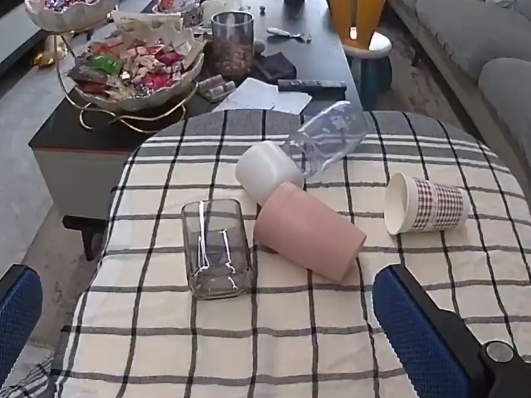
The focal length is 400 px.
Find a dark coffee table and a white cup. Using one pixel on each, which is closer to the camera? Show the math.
Dark coffee table: pixel (316, 38), depth ≈ 112.6 cm
White cup: pixel (267, 170), depth ≈ 46.4 cm
Compare the depths: 46.4 < 112.6
Answer: white cup
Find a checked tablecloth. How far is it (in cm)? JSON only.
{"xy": [244, 396], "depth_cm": 30.8}
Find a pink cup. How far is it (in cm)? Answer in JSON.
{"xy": [309, 239], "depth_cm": 38.0}
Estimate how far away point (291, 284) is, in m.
0.402
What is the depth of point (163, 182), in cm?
54.0
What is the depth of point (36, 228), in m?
1.140
